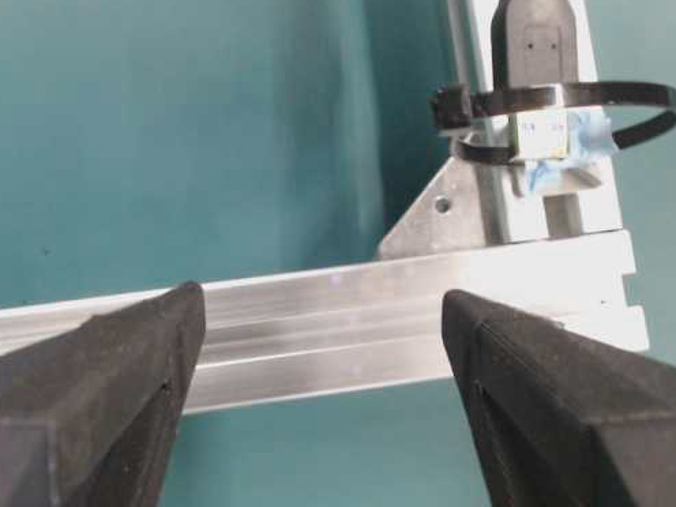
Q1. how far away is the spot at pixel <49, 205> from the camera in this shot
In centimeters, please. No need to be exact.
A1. ~23 cm

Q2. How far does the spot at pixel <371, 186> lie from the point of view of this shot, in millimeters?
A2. ~238 mm

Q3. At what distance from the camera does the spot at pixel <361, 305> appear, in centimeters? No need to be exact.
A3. ~21 cm

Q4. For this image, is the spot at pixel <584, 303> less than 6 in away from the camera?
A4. no

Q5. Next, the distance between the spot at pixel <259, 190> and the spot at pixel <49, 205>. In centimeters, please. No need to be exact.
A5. ~6 cm

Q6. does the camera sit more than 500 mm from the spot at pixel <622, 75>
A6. no

